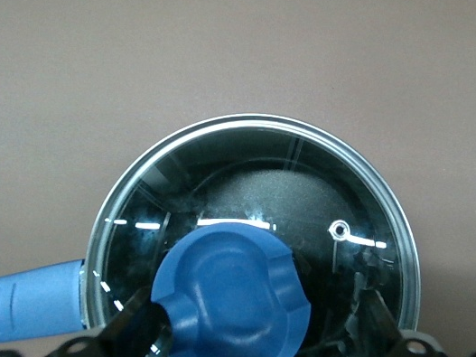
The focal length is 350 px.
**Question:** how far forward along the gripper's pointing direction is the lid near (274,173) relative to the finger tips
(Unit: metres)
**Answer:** Roughly 0.062 m.

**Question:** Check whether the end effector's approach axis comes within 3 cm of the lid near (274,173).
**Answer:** No.

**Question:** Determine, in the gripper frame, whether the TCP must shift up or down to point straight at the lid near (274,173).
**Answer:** Up.

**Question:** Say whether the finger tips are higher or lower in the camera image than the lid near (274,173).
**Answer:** Lower.

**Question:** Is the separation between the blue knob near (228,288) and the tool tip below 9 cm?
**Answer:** Yes.

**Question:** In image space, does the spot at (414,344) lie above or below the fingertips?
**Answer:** Below.

